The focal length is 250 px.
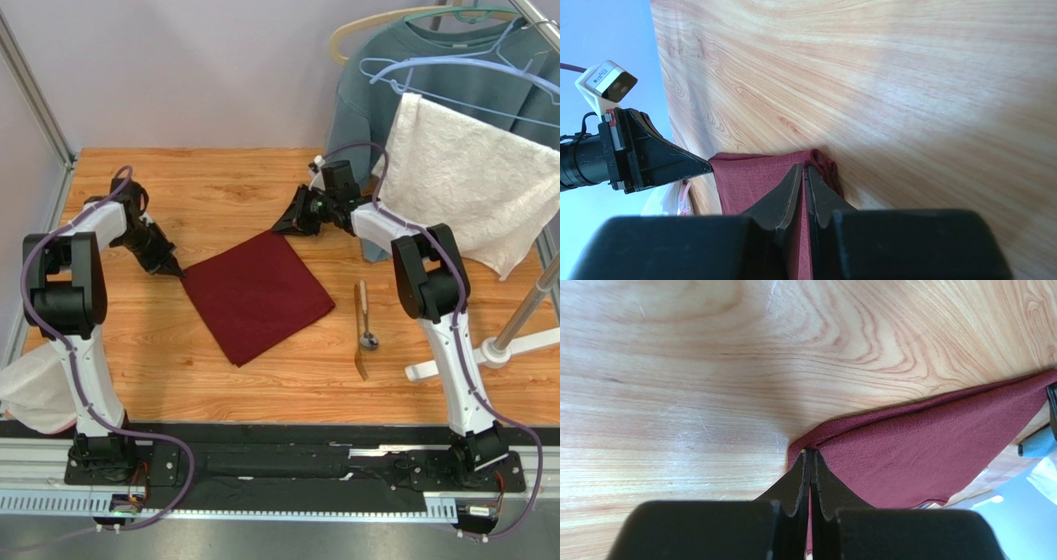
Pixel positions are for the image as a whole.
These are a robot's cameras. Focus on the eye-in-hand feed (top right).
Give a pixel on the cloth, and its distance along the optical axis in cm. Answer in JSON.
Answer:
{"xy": [747, 175], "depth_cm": 24.5}

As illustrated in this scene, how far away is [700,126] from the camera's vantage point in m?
0.371

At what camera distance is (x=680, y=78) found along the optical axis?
0.404 meters

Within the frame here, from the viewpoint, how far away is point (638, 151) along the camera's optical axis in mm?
299

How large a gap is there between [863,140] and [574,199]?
714 mm

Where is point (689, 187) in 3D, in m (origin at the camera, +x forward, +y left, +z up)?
(0.539, 0.250, -0.105)

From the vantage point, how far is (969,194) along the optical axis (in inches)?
3.53

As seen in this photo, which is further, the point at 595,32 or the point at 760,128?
the point at 595,32

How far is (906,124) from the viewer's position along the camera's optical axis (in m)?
0.104

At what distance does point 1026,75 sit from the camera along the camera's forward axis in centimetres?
7.0

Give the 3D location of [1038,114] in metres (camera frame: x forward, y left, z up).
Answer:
(0.070, -0.066, 0.007)

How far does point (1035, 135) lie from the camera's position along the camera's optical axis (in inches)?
2.83

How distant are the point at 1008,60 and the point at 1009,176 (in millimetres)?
36

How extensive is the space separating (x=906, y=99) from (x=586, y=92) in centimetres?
35.8

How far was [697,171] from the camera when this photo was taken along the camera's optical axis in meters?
0.324

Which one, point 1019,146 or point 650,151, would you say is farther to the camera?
point 650,151

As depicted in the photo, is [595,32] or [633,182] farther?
[595,32]

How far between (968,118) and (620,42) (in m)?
0.621
